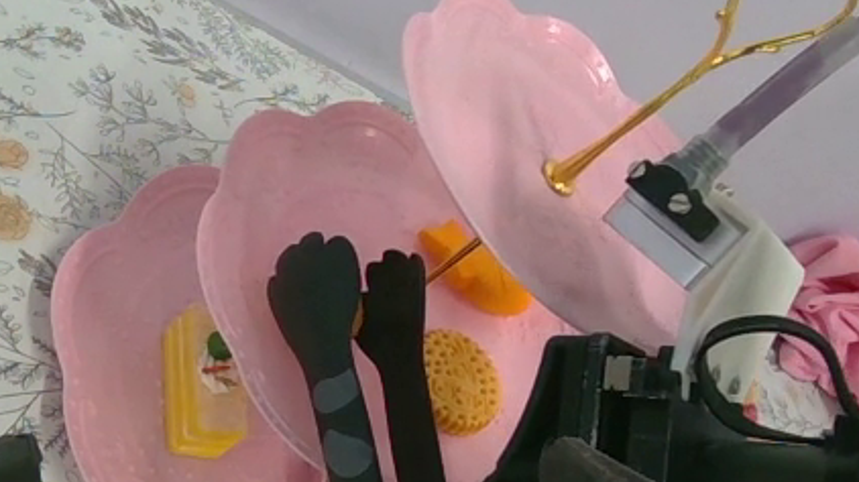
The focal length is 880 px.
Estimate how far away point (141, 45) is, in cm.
53.4
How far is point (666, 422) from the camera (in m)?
0.218
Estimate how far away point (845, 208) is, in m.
0.756
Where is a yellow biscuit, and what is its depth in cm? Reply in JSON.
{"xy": [463, 383], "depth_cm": 37.4}
